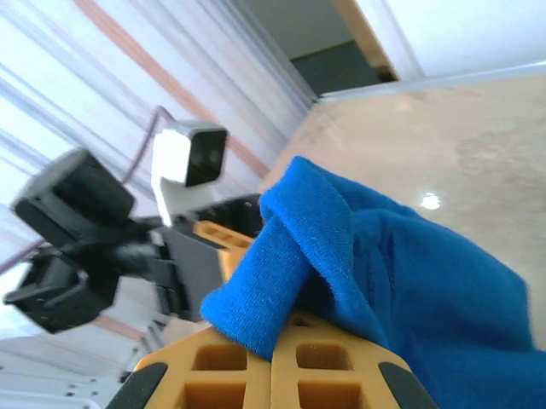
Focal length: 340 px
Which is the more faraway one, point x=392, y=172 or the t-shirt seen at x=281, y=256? Point x=392, y=172.
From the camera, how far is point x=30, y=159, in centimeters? 63.7 cm.
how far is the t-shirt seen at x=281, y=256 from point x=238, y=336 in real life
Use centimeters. 1.9 cm.
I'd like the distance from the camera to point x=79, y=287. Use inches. 11.1 in.
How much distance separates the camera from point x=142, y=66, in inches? 28.5 in.
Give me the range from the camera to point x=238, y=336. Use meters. 0.069 m.
